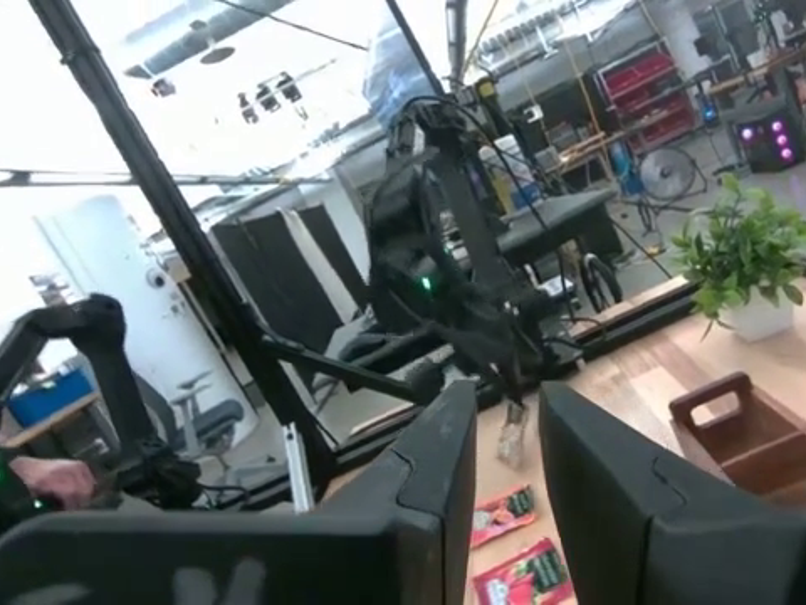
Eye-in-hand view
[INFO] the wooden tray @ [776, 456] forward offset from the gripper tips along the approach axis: 22.9 cm.
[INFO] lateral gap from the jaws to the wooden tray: Right 21.7 cm.
